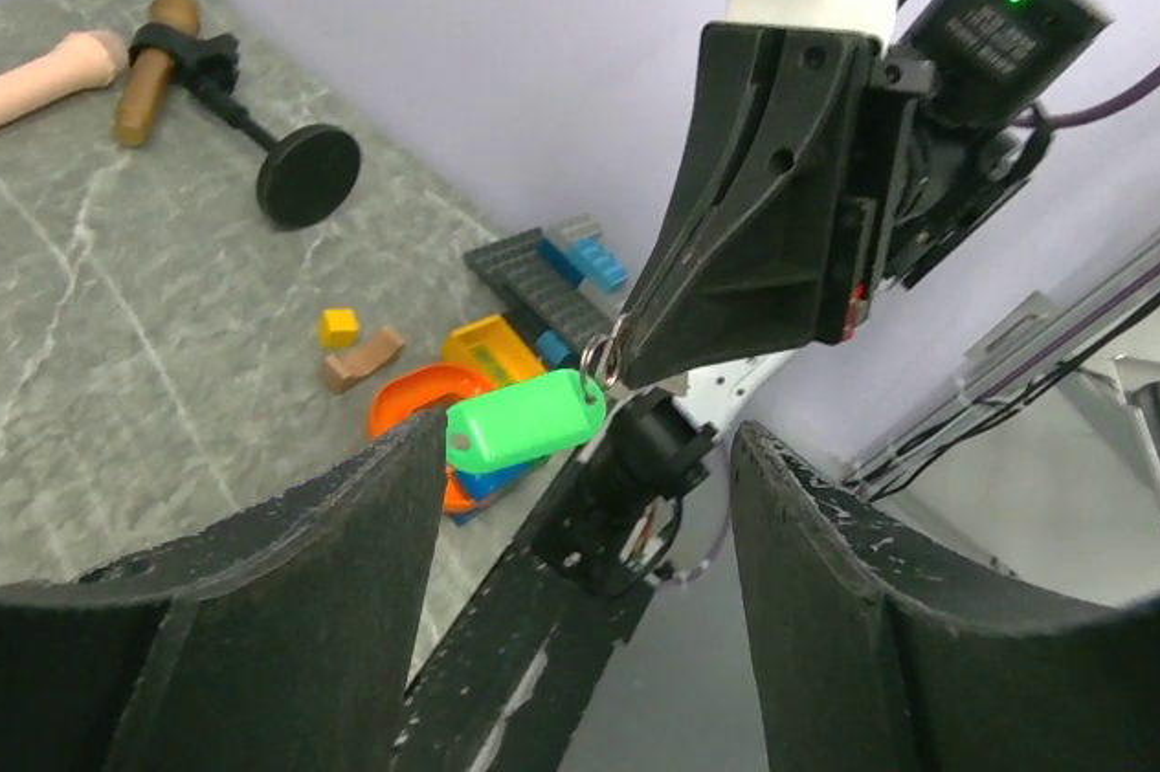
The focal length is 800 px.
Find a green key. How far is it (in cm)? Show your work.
Pixel: (525, 420)
Edge pixels: (511, 383), (537, 460)
Size in the image = sqrt((537 - 511)^2 + (460 - 383)^2) = 81 px
True size: about 2.3 cm
Distance = focal length * true size / size in the image = 800 * 2.3 / 81 = 22.7 cm
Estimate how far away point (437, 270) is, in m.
0.830
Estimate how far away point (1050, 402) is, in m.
0.983
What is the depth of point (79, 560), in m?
0.491
